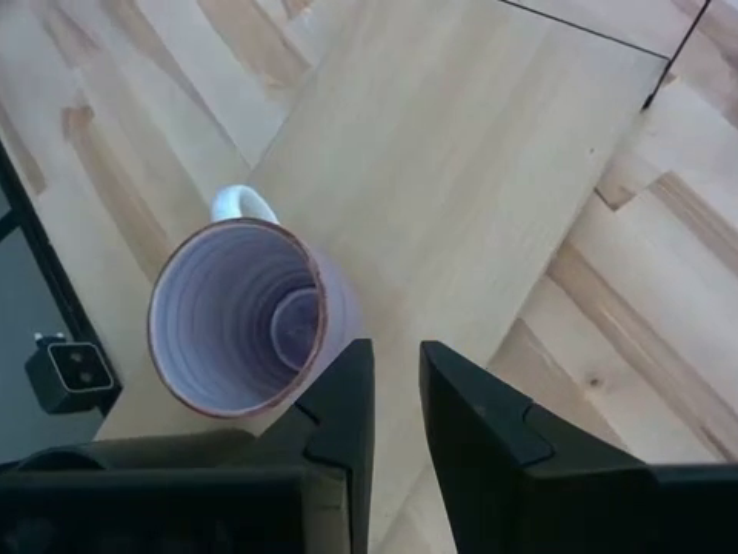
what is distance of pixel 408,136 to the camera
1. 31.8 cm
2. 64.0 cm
1
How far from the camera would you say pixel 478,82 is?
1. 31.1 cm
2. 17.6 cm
1
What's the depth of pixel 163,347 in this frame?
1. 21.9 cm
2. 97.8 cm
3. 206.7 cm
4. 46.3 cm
1
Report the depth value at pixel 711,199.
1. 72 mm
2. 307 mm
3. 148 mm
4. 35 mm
2
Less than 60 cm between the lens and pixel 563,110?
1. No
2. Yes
2
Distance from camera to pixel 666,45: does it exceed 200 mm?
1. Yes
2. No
1
